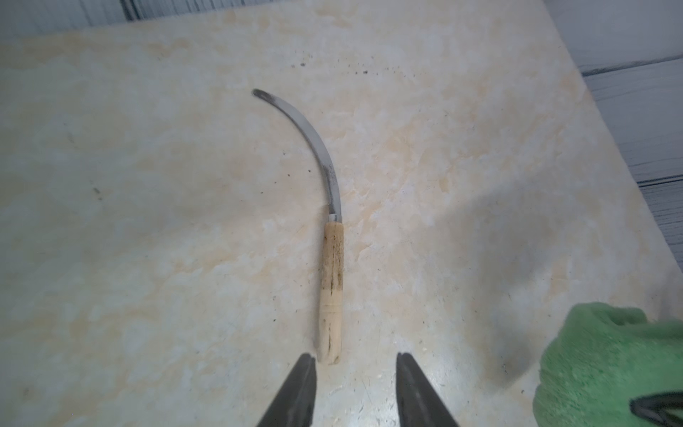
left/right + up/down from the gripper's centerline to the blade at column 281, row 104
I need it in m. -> left: 0.077 m / up: 0.080 m
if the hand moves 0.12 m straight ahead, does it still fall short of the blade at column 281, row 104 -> yes
